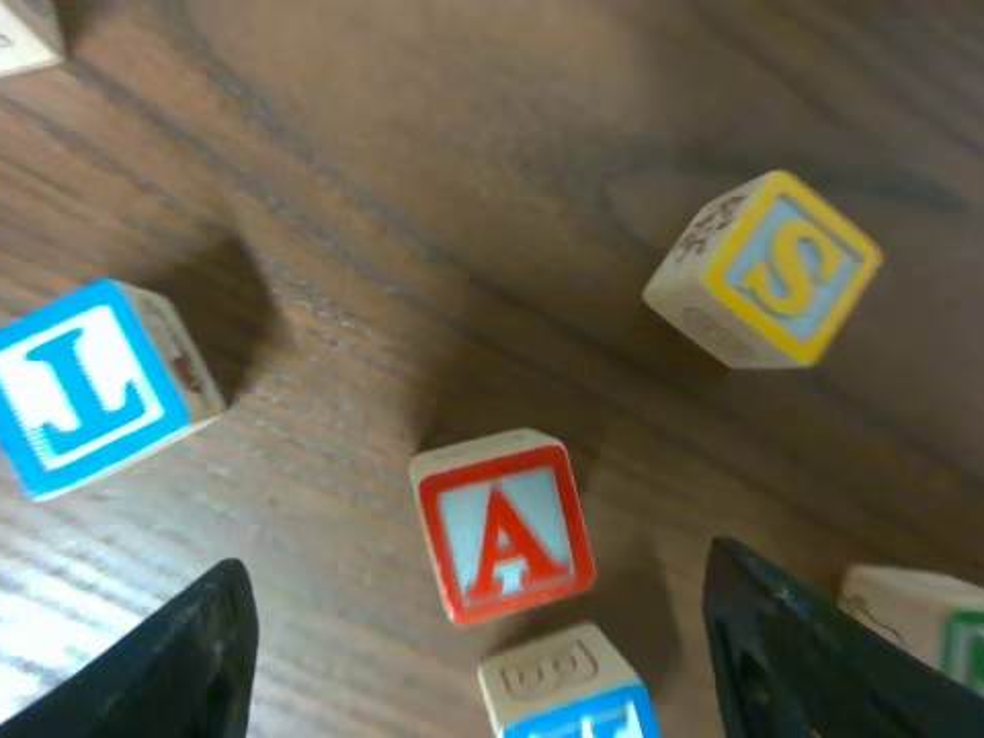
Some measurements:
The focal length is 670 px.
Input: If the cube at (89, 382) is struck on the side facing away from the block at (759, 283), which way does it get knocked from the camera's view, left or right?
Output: right
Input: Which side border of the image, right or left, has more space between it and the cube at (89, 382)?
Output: right
